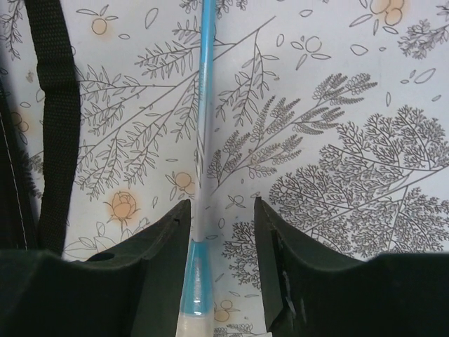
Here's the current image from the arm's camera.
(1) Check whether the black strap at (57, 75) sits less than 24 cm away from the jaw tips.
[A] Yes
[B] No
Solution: [A] Yes
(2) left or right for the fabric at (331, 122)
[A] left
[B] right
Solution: [B] right
